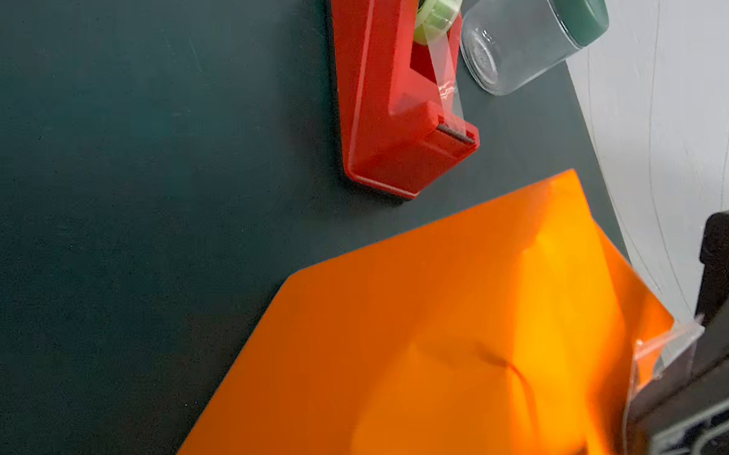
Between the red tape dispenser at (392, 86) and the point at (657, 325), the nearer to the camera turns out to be the point at (657, 325).
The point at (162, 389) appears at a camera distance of 6 inches.
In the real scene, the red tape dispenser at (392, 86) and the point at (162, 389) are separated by 7 inches, point to point.
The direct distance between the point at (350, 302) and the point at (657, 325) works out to 4 inches.
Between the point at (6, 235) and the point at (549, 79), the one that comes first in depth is the point at (6, 235).
